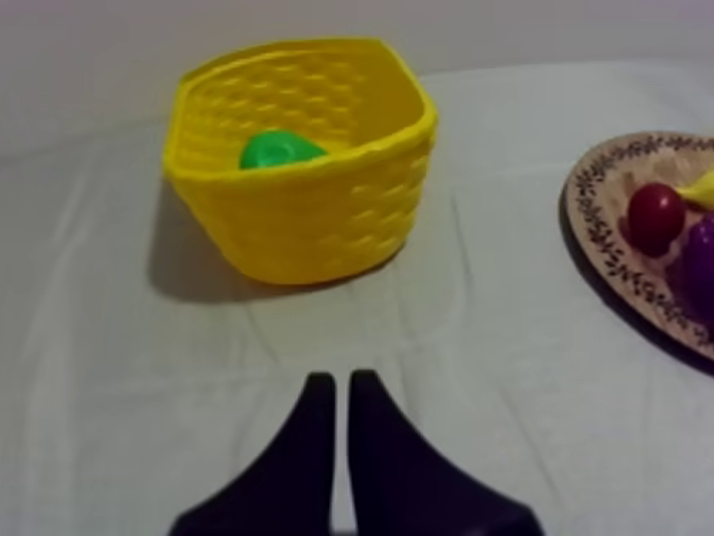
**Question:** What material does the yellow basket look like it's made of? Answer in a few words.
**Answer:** Molded plastic

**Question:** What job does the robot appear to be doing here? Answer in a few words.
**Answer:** Sorting toy food

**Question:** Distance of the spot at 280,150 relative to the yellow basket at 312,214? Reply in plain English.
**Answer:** That's roughly 123 millimeters.

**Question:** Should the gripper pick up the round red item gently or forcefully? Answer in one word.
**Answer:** Gently

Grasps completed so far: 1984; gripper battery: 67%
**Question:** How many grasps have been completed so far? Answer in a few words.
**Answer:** 1984 grasps

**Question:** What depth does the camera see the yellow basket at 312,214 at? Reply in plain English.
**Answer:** I'd say 352 millimeters.

